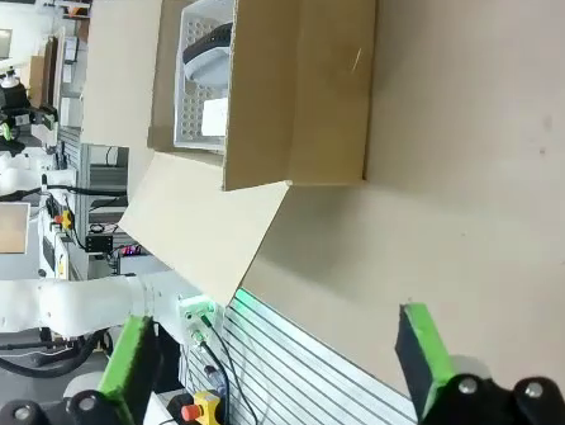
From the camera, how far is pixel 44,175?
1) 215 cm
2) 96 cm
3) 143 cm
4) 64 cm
1) 215 cm
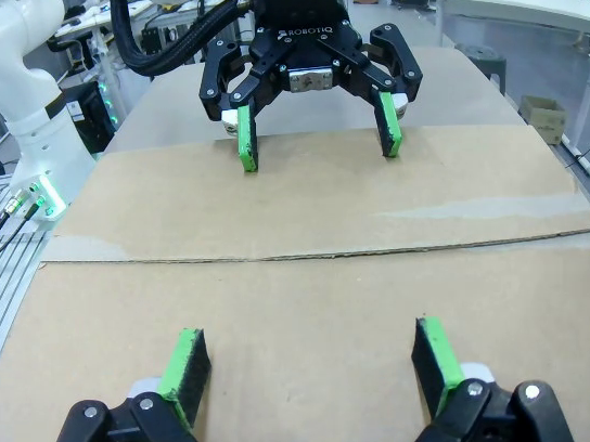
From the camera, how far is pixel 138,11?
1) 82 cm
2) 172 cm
2) 172 cm
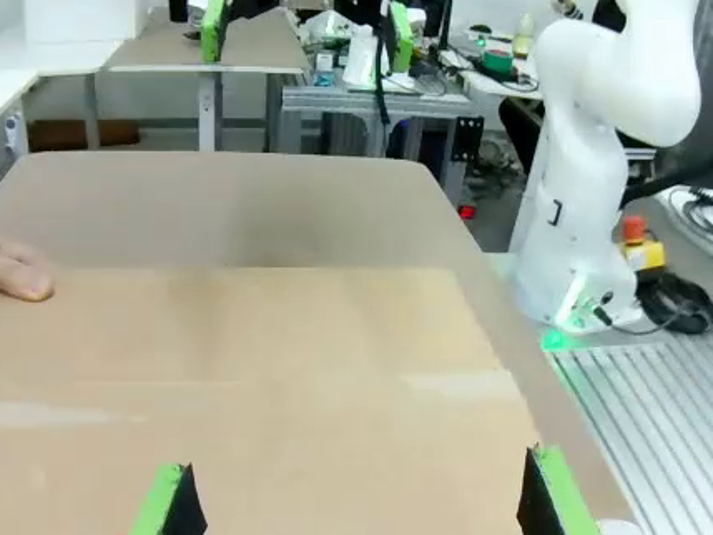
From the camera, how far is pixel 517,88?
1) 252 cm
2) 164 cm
2) 164 cm
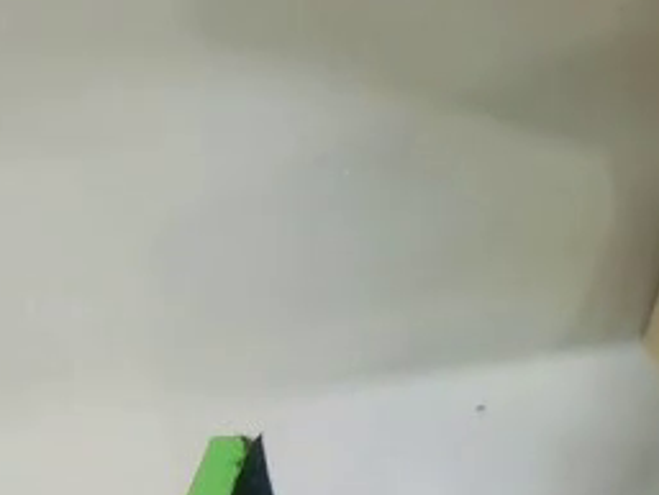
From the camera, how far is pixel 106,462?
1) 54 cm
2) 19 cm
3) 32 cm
3) 32 cm
